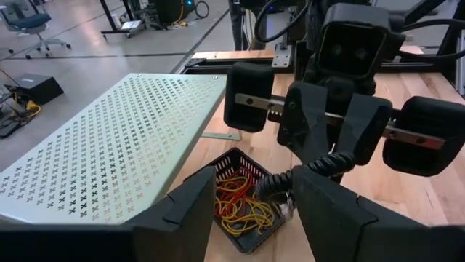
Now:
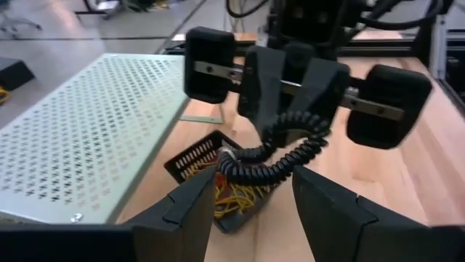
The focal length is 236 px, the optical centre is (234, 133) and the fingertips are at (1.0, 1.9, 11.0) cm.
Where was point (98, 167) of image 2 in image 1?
[122, 183]
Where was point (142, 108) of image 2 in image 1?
[165, 127]
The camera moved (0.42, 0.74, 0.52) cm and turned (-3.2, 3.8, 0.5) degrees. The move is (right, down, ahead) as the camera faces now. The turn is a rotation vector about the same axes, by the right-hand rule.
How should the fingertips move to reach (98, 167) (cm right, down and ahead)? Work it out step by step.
Match in image 1: (122, 183)
Lens distortion: small
Corrected for the turn = (122, 183) rotated by (3.2, -3.8, -0.5) degrees = (104, 172)
Shift in x = 104 - 98 = 6 px, too small to triangulate
Depth by eye: about 25.1 cm
Right of the camera: about -14.7 cm
Down from the camera: about 3.6 cm
From the fingertips = (right, down, depth) - fingertips = (-14.7, 3.6, 25.1) - (1.0, 1.9, 11.0) = (-15.7, 1.7, 14.1) cm
Between the fingers? no
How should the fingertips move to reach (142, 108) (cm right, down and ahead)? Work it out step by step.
Match in image 1: (165, 127)
Lens distortion: small
Corrected for the turn = (165, 127) rotated by (3.2, -3.8, -0.5) degrees = (147, 114)
Shift in y = 114 - 108 = 6 px, too small to triangulate
Depth by eye: about 31.8 cm
Right of the camera = (x - centre x) * depth / focal length = (142 - 234) * 31.8 / 236 = -12.4 cm
Down from the camera = (y - centre y) * depth / focal length = (108 - 133) * 31.8 / 236 = -3.4 cm
From the fingertips = (right, down, depth) - fingertips = (-12.4, -3.4, 31.8) - (1.0, 1.9, 11.0) = (-13.4, -5.3, 20.8) cm
Between the fingers? no
